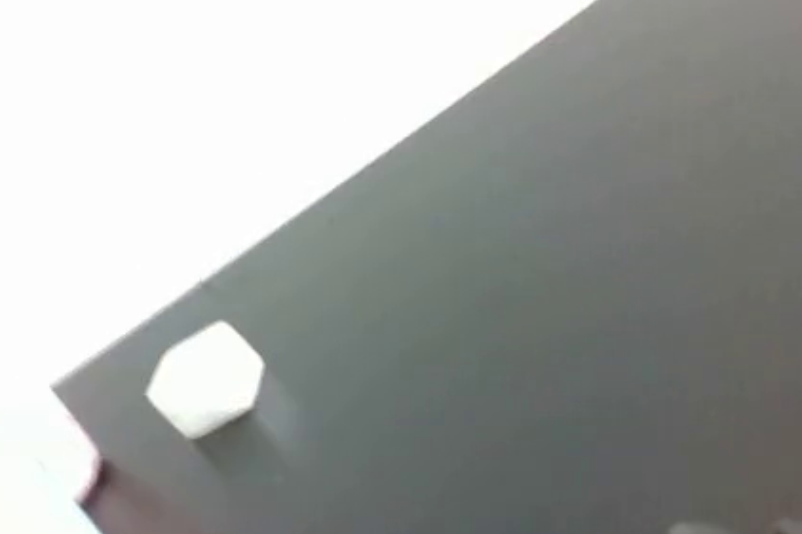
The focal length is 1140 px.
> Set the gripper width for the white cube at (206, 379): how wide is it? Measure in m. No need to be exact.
The physical width of the white cube at (206, 379) comes out to 0.04 m.
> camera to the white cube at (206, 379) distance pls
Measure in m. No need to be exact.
From the lens, the white cube at (206, 379) is about 0.43 m away.
